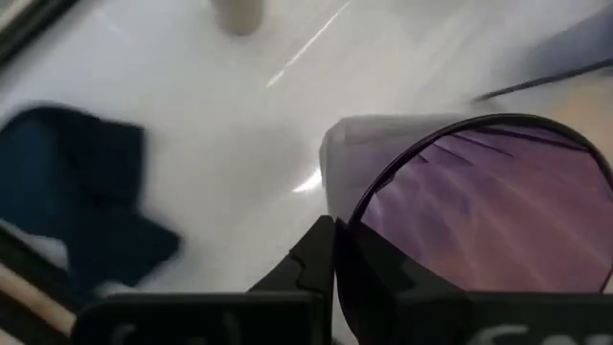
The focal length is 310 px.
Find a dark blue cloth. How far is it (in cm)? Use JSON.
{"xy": [71, 153], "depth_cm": 33.7}
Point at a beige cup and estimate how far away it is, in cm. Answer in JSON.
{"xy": [243, 23], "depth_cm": 37.1}
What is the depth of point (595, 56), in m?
0.510
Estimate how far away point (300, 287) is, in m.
0.060
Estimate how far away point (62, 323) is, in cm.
34.5
